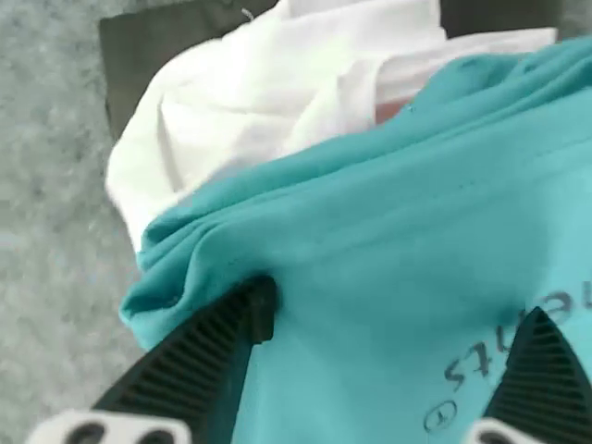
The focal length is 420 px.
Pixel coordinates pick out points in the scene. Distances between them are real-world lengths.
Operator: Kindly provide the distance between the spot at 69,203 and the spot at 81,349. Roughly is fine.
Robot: 0.07m
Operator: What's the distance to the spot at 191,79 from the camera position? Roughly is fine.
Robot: 0.13m
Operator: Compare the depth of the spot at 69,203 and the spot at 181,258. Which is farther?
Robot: the spot at 69,203
